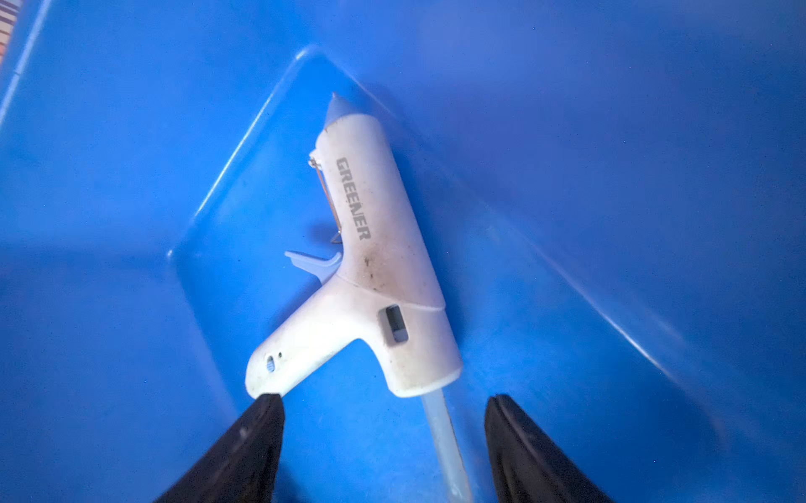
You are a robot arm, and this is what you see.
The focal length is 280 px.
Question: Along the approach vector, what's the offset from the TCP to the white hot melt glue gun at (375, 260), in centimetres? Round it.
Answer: ~6 centimetres

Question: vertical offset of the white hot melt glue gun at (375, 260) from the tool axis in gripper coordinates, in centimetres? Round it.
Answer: up 2 centimetres

